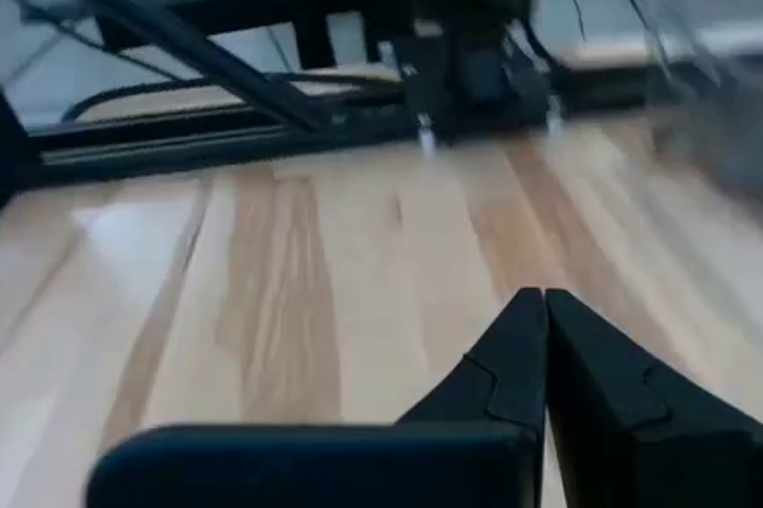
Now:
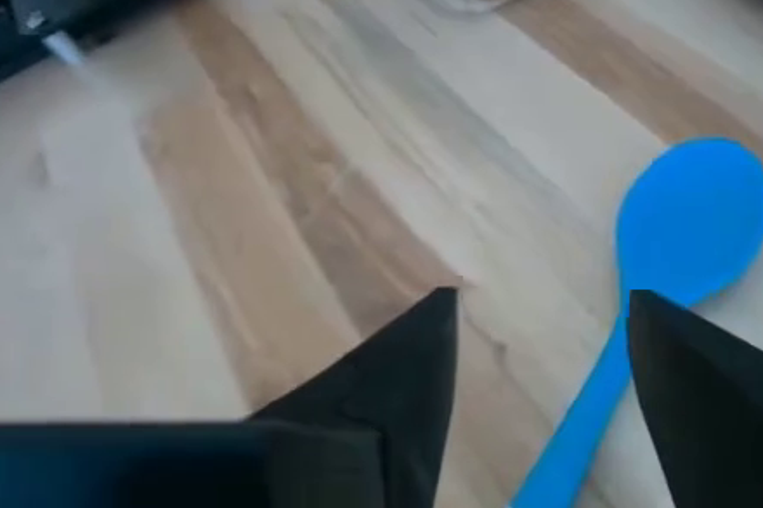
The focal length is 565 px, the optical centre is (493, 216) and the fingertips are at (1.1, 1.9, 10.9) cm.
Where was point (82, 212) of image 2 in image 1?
[424, 247]
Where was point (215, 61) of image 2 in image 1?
[533, 189]
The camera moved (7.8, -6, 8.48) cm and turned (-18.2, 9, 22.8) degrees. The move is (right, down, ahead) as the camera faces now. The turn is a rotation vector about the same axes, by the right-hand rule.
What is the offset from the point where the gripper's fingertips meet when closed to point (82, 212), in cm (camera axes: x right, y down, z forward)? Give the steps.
Same point in image 1: (424, 247)
Lens distortion: small
Corrected for the turn = (424, 247) rotated by (18.2, -9, -22.8) degrees = (312, 111)
Shift in x = 312 - 82 = 230 px
Pixels from centre = 312 - 493 = -181 px
Depth = (focal length × move right - pixels from centre × move ahead) / shift = (565 × 7.8 - (-181) × 8.48) / 230 = (4407 - (-1534.88)) / 230 = 5941.88 / 230 = 25.8 cm
Right of the camera ≈ -19.0 cm
Down from the camera ≈ -0.2 cm
Offset = (right, down, depth) - fingertips = (-19.0, -0.2, 25.8) - (1.1, 1.9, 10.9) = (-20.1, -2.1, 14.9) cm
Between the fingers? no
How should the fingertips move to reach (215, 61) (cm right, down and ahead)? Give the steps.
Same point in image 1: (533, 189)
Lens distortion: small
Corrected for the turn = (533, 189) rotated by (18.2, -9, -22.8) degrees = (393, 8)
Shift in x = 393 - 215 = 178 px
Pixels from centre = 393 - 493 = -100 px
Depth = (focal length × move right - pixels from centre × move ahead) / shift = (565 × 7.8 - (-100) × 8.48) / 178 = (4407 - (-848)) / 178 = 5255 / 178 = 29.5 cm
Right of the camera = (x - centre x) × depth / focal length = (215 - 493) × 29.5 / 565 = -14.5 cm
Down from the camera = (y - centre y) × depth / focal length = (61 - 216) × 29.5 / 565 = -8.1 cm
Offset = (right, down, depth) - fingertips = (-14.5, -8.1, 29.5) - (1.1, 1.9, 10.9) = (-15.6, -10.0, 18.6) cm
Between the fingers? no
